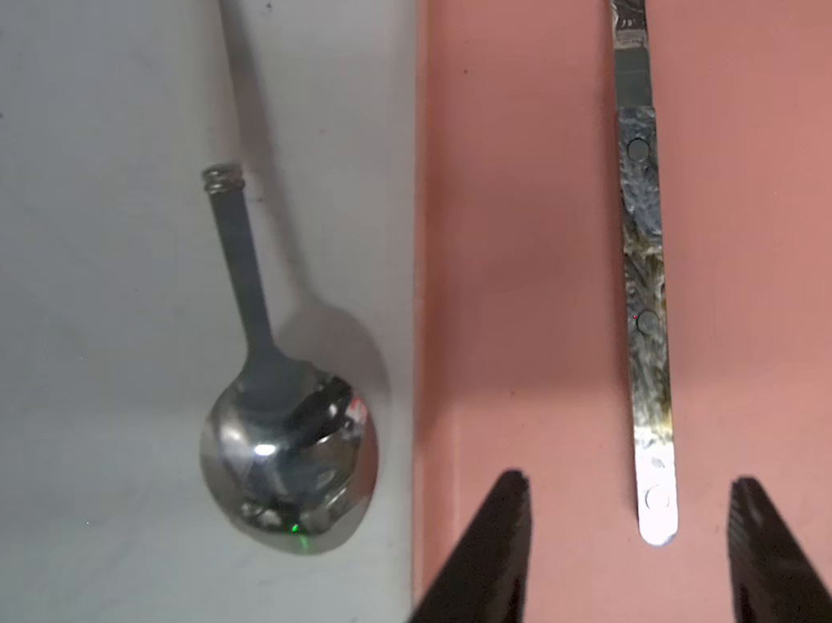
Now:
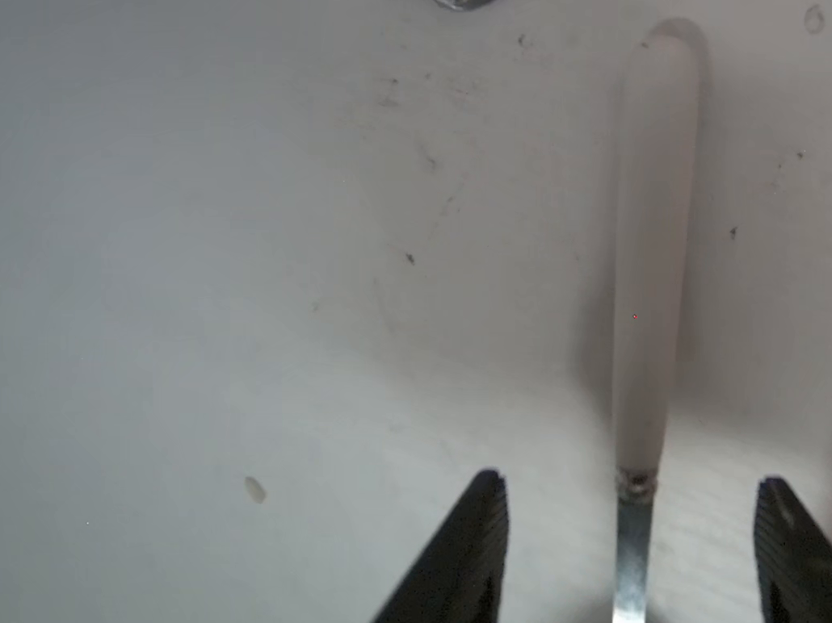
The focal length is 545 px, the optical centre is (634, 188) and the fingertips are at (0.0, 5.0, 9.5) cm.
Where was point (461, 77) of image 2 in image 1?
out of view
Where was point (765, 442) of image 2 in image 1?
[353, 154]
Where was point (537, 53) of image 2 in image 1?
out of view
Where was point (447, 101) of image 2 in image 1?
out of view
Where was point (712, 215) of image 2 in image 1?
out of view
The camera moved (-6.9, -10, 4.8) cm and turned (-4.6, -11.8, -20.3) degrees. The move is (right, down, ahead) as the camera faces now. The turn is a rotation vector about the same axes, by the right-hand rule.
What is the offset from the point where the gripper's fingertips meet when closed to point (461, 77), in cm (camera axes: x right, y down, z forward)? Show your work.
Match in image 1: out of view, so can't triangulate
Depth by eye ≈ 12.4 cm
Right of the camera = (x - centre x) · depth / focal length = (461 - 634) · 12.4 / 545 = -3.9 cm
Down from the camera = (y - centre y) · depth / focal length = (77 - 188) · 12.4 / 545 = -2.5 cm
From the fingertips = (right, down, depth) - fingertips = (-3.9, -2.5, 12.4) - (0.0, 5.0, 9.5) = (-3.9, -7.5, 2.9) cm
If I closed now, would that point be between the fingertips? no
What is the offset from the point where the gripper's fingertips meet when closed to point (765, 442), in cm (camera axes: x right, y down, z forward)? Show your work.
Match in image 1: (353, 154)
Lens distortion: small
Corrected for the turn = (353, 154) rotated by (4.6, 11.8, 20.3) degrees = (512, 44)
Parallax in y = 44 - 442 = -398 px
Pixels from centre = 44 - 188 = -144 px
Depth = (focal length · move down - pixels from centre · move ahead) / parallax = (545 · (-10) - (-144) · 4.8) / (-398) = (-5450 - (-691.2)) / (-398) = -4758.8 / (-398) = 12.0 cm
Right of the camera ≈ 2.9 cm
Down from the camera ≈ 5.3 cm
From the fingertips = (right, down, depth) - fingertips = (2.9, 5.3, 12.0) - (0.0, 5.0, 9.5) = (2.9, 0.3, 2.5) cm
If I closed now, would that point be between the fingertips? no
